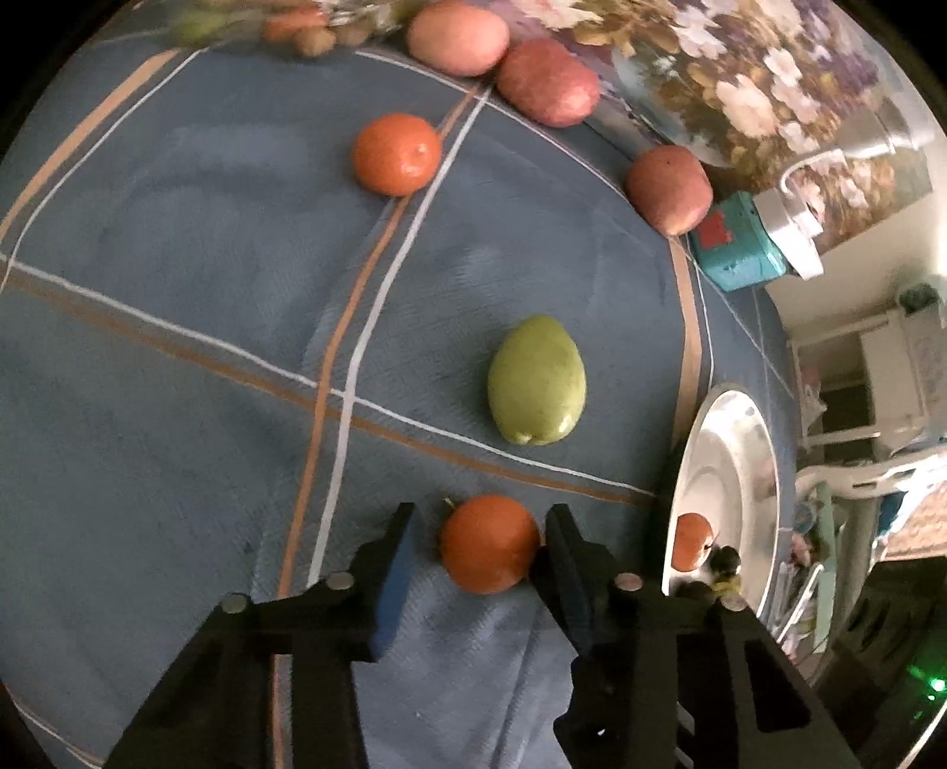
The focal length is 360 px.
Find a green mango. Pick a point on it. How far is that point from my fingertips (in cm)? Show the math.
Where the fingertips would meet: at (478, 510), depth ≈ 13.1 cm
Green mango: at (537, 372), depth ≈ 12.4 cm
Ahead = object depth - fingertip depth = 12.4 - 13.1 = -0.7 cm
Right of the fingertips ≈ 2.1 cm
Down from the fingertips ≈ -5.0 cm
Straight-line distance = √(ahead² + right² + down²) = √((-0.7)² + 2.1² + (-5.0)²) = 5.5 cm
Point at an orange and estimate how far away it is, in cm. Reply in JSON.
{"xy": [396, 153], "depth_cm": 11.2}
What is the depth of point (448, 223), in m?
0.147
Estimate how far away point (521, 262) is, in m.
0.163
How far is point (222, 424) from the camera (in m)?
0.095
